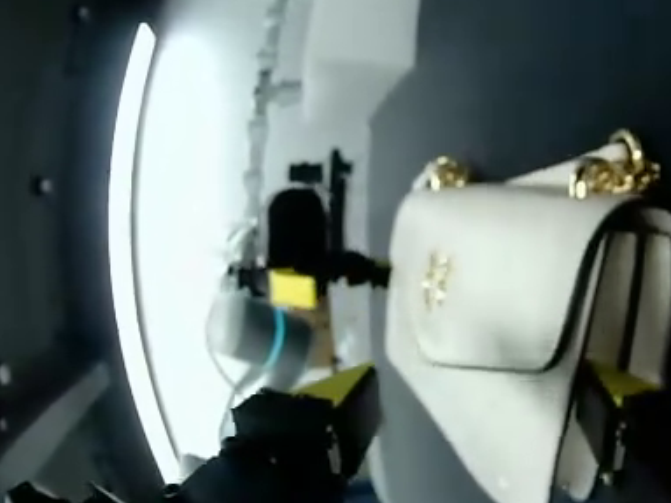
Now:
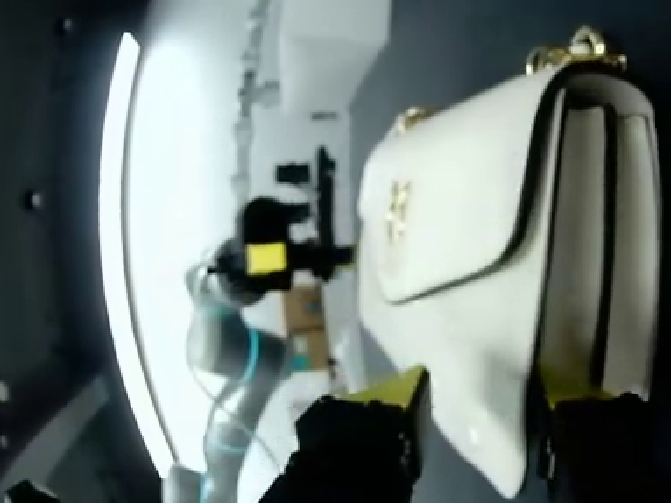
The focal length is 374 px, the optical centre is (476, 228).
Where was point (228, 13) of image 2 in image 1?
[246, 8]
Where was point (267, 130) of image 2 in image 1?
[281, 129]
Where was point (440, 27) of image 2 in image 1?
[470, 70]
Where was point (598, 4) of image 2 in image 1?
[635, 98]
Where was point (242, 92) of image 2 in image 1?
[258, 90]
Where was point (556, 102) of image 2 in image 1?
[600, 243]
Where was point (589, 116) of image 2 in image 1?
[624, 240]
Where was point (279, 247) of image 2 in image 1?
[308, 281]
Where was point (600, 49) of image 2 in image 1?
[637, 160]
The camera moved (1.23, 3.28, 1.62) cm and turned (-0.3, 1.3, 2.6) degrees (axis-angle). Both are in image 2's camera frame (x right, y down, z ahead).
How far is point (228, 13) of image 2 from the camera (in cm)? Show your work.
Match in image 1: (246, 8)
Lens distortion: too large to triangulate
Depth ≈ 222.1 cm
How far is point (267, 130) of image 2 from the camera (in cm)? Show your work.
Match in image 1: (281, 129)
Lens distortion: too large to triangulate
Depth ≈ 236.4 cm
